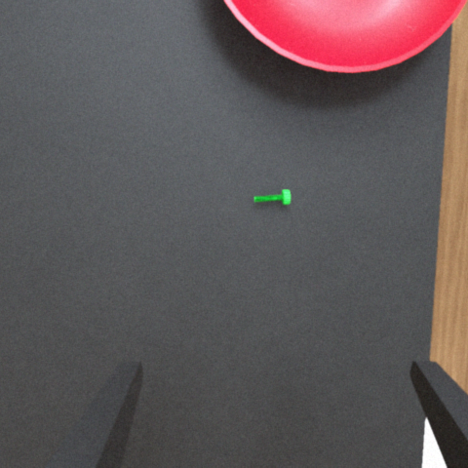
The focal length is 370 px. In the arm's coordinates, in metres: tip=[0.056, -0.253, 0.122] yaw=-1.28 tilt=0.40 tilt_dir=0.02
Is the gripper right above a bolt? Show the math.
Bolt: at (282, 197)
Going straight down, the gripper lands at: (240, 285)
Gap right in the image ~ 0.029 m
Gap up in the image ~ 0.061 m
Image right, in the arm's axes = (cos(yaw), sin(yaw)) = (cos(-1.28), sin(-1.28)) = (0.287, -0.958)
Image up, in the arm's axes = (-sin(yaw), cos(yaw)) = (0.958, 0.287)
Move = gap right * image right + gap up * image up = 0.029 * (0.287, -0.958) + 0.061 * (0.958, 0.287) = (0.067, -0.010) m
Target = tip + move = (0.056, -0.253) + (0.067, -0.010) = (0.123, -0.263) m
Distance to move = sqrt(0.067**2 + (-0.010)**2) = 0.068 m
Lined up (within 0.02 m)? 0.068 >= 0.02, so no
